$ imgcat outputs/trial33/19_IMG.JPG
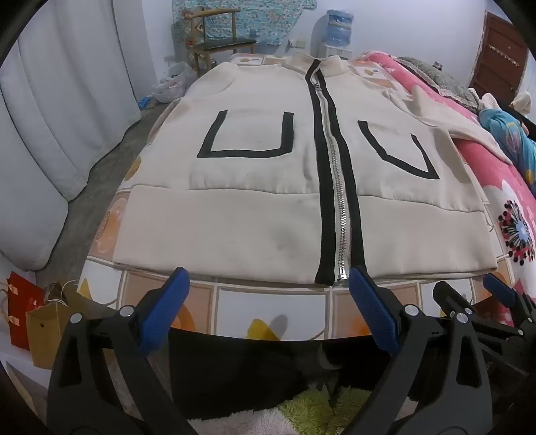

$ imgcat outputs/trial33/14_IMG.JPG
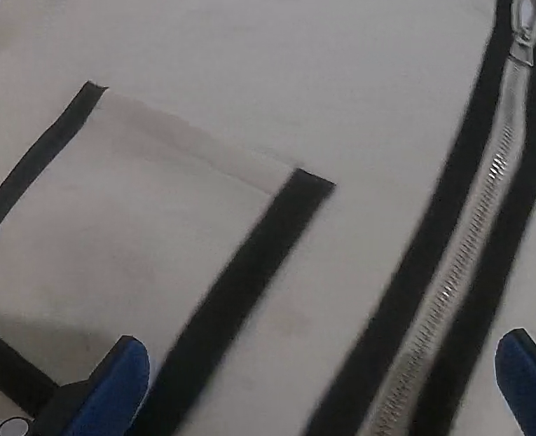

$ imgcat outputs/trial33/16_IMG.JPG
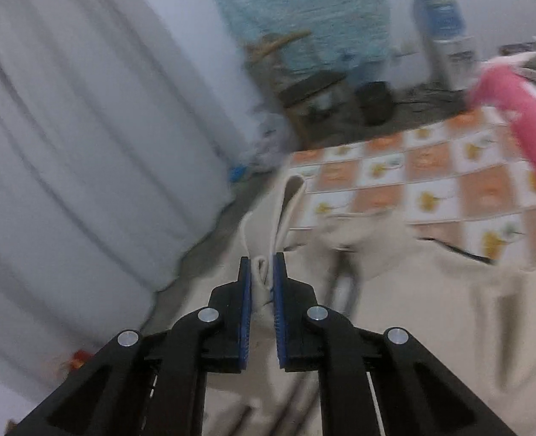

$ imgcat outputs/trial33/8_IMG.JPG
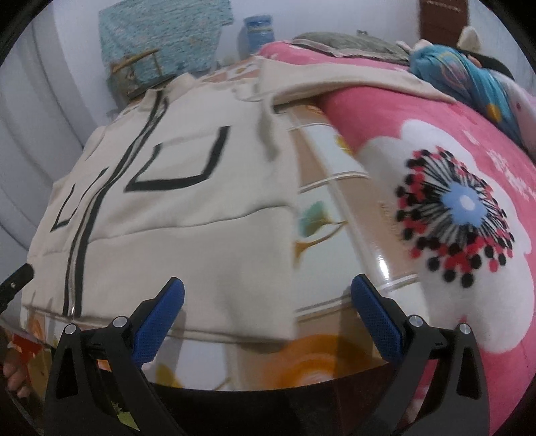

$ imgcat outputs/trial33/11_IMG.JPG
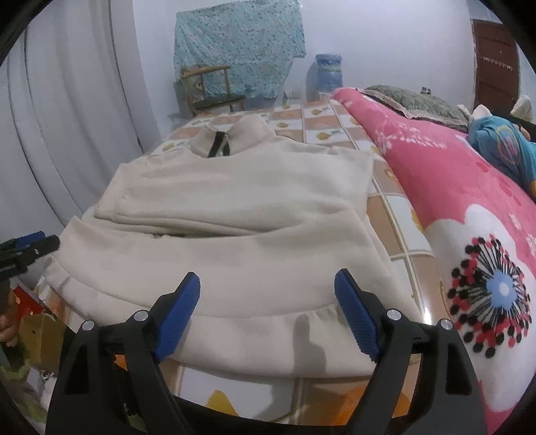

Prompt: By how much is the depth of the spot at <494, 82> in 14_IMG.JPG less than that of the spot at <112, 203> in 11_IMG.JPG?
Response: 0.092 m

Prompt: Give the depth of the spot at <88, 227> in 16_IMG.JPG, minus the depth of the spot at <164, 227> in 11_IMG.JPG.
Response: 0.899 m

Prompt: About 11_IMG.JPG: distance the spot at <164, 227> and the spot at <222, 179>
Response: around 0.106 m

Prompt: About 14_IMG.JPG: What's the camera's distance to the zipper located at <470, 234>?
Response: around 0.154 m

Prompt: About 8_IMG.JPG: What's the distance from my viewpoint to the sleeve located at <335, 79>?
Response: around 0.256 m

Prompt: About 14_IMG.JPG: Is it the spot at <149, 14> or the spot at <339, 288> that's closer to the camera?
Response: the spot at <339, 288>

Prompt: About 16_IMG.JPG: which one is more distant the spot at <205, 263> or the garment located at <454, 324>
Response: the spot at <205, 263>

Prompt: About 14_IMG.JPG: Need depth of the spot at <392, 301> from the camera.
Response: around 0.141 m

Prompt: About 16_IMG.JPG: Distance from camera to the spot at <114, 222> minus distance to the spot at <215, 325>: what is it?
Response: around 1.164 m

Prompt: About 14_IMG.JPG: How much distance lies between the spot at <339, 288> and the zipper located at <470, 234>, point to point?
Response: around 0.058 m

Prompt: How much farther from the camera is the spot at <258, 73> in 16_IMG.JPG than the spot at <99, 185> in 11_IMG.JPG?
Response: 0.630 m

